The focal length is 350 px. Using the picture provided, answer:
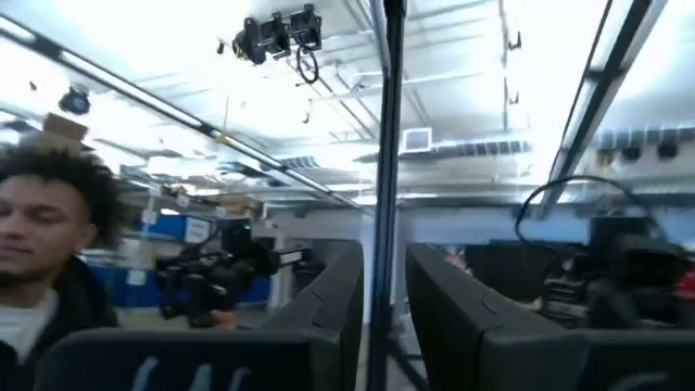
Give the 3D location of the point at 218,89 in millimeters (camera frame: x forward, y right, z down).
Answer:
(2733, -1030, -842)

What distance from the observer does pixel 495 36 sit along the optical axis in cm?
208.8

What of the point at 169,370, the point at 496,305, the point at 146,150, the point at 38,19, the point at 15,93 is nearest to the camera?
the point at 169,370

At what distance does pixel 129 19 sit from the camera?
6.921ft

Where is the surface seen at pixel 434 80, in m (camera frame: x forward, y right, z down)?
(2.494, 0.616, -0.829)

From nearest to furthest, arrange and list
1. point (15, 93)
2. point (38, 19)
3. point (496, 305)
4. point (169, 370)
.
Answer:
point (169, 370), point (496, 305), point (38, 19), point (15, 93)

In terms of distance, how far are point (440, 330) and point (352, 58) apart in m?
2.493

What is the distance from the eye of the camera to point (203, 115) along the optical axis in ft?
10.195

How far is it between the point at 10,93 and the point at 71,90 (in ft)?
1.291

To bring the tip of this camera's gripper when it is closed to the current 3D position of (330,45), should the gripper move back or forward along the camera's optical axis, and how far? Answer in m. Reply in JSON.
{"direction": "forward", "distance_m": 2.156}

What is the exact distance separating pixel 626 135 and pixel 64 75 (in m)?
4.346

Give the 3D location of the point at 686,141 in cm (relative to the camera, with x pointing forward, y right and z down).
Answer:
(264.5, 259.4, -41.9)

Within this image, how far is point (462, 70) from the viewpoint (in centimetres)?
237.3

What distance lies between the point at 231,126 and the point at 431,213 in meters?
2.342

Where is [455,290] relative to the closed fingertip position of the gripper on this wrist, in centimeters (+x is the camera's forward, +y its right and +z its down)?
(-3.8, 1.1, 0.1)

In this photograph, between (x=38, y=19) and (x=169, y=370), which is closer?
(x=169, y=370)

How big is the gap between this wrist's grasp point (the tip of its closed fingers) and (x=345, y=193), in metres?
4.157

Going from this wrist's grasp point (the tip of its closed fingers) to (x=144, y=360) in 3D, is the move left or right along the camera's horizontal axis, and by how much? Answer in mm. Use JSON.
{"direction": "left", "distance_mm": 31}

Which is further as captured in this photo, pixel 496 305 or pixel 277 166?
pixel 277 166

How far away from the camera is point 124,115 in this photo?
3.042m

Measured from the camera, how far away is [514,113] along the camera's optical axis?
2.716 metres

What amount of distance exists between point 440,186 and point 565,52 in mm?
2087

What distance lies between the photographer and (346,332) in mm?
64

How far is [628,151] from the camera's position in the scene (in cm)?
287.1

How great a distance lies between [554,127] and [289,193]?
2897mm

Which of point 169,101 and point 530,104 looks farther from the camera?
point 169,101

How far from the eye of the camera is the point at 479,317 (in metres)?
0.061
